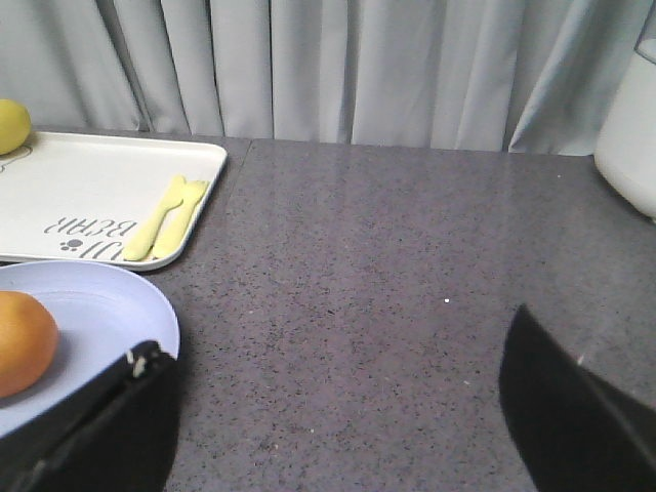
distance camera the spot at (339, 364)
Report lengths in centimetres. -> Around 38.6 centimeters.
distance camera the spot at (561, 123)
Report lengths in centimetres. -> Close to 73.1 centimeters.
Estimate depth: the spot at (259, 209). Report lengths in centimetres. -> Depth: 56.8 centimeters.
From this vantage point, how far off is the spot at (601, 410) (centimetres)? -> Its depth is about 7.9 centimeters.
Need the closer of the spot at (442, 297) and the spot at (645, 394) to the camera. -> The spot at (645, 394) sits closer.
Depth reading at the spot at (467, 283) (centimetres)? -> Depth: 47.7 centimeters.
